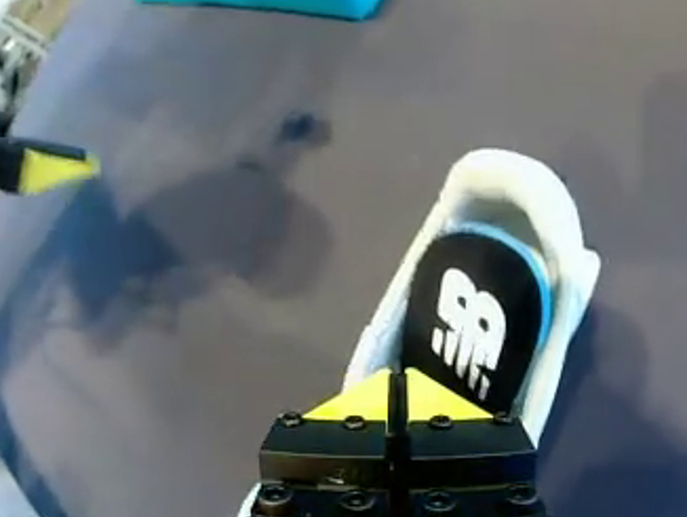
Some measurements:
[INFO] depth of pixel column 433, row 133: 10.8 in
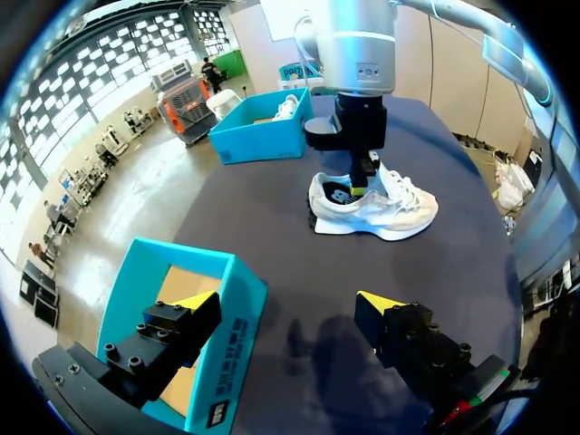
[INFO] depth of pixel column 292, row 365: 10.3 in
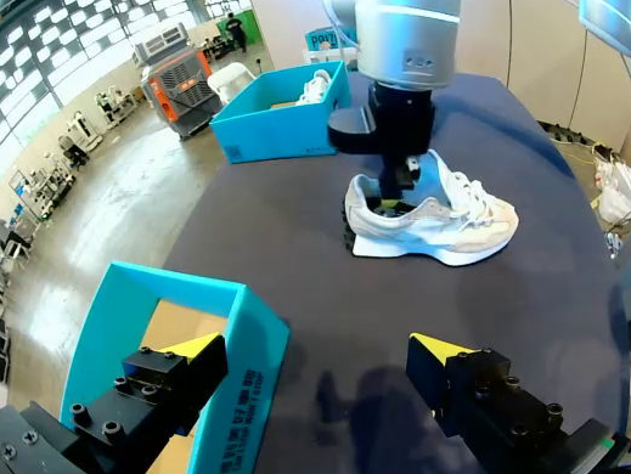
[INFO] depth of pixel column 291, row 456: 9.6 in
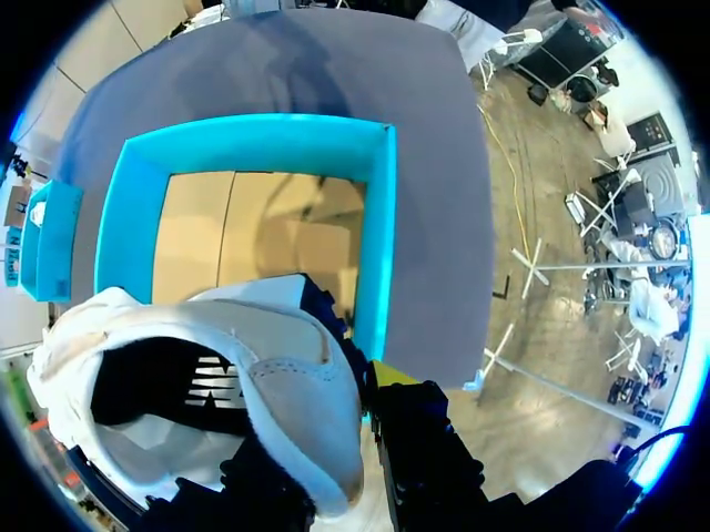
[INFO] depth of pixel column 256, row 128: 8.2 in
